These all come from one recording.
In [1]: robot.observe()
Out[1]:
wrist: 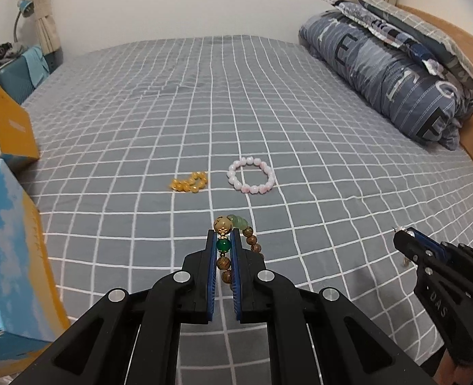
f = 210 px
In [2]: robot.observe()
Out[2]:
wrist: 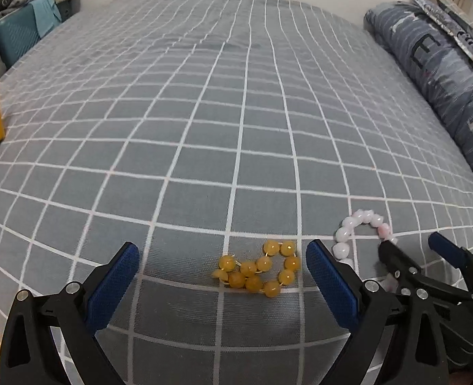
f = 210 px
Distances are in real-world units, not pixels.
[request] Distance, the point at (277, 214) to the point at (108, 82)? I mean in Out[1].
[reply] ~29.0 in
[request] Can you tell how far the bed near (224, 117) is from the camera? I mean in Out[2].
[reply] ~7.8 in
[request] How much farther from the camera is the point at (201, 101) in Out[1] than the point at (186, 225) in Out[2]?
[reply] 14.0 in
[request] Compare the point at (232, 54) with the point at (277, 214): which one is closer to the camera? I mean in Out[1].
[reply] the point at (277, 214)
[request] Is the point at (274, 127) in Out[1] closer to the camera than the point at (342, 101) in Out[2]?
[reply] nope
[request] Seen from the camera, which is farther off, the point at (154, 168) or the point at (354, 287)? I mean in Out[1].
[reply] the point at (154, 168)
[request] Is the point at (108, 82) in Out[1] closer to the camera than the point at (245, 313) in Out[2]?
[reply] nope
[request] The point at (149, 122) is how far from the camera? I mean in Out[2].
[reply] ~7.2 in
